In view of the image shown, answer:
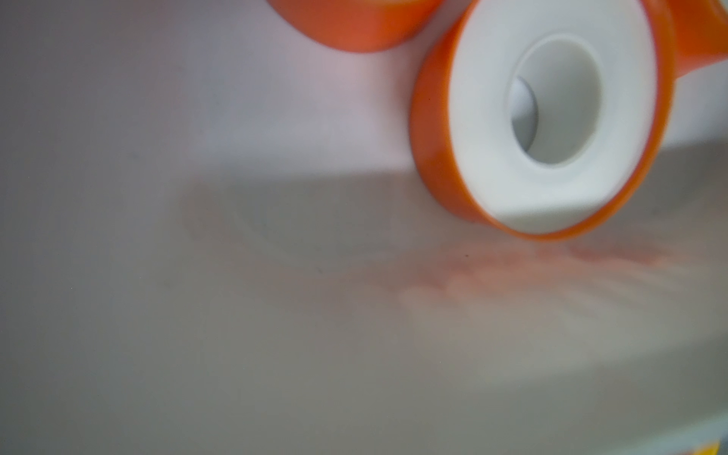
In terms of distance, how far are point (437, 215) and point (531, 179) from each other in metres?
0.030

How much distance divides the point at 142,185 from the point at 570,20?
130mm

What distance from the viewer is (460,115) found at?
0.229ft

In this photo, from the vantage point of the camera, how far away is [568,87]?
0.079m

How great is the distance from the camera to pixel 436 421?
66mm

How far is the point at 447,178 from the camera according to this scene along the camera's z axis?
77 millimetres

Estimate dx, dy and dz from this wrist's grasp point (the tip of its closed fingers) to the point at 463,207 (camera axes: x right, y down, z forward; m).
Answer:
(0.032, -0.058, -0.016)

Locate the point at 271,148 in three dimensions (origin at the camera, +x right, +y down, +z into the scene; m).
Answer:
(-0.028, -0.024, 0.080)

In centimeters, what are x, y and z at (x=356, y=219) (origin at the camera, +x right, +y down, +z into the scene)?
(-0.1, -0.4, 8.8)

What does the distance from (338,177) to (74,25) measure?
78mm

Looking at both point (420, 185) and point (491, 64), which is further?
point (420, 185)

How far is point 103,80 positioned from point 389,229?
0.092 metres

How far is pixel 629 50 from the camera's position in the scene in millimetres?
73

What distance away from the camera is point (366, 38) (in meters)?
0.071

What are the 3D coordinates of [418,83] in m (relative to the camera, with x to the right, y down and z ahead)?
(0.018, -0.043, 0.079)

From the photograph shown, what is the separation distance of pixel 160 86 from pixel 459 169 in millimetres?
87

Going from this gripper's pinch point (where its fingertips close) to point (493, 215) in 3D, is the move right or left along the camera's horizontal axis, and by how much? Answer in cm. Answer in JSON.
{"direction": "right", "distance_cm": 4.0}

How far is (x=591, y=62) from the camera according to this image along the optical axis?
7.4 centimetres

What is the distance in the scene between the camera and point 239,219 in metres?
0.083

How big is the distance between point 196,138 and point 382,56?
0.202 ft

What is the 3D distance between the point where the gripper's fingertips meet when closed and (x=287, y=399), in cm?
2.7

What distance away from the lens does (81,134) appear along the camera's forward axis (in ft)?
0.233
